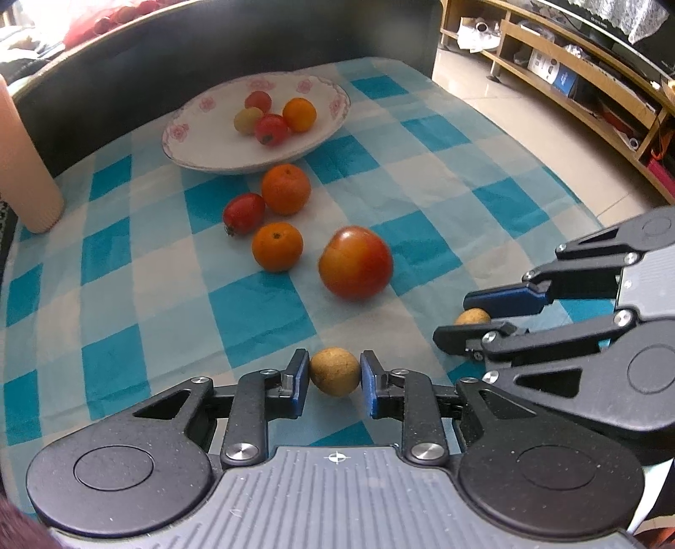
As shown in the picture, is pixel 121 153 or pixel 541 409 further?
pixel 121 153

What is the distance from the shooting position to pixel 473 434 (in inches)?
2.91

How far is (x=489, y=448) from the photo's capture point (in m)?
0.058

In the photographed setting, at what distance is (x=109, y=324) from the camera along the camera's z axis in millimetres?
182

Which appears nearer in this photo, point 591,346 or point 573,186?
point 591,346

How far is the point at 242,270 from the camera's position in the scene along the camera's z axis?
207mm

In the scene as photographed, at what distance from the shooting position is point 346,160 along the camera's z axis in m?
0.262

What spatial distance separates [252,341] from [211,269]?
0.206 feet

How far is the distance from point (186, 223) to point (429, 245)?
0.187 m

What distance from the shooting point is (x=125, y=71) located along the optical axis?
0.232 metres

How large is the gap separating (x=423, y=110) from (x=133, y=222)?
321mm

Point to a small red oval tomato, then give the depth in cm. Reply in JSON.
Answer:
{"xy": [244, 213], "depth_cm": 20.9}

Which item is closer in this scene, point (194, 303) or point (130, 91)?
point (194, 303)

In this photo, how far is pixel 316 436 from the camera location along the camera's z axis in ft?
0.508

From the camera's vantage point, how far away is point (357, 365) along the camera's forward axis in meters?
0.141

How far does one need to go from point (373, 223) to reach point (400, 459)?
0.185 meters

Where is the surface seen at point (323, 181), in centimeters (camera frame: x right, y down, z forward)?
(-1.0, -8.5, 24.9)

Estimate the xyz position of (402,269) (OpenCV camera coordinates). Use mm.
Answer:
(44, -10, 206)

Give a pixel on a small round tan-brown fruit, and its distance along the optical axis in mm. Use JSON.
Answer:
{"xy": [335, 370], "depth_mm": 137}
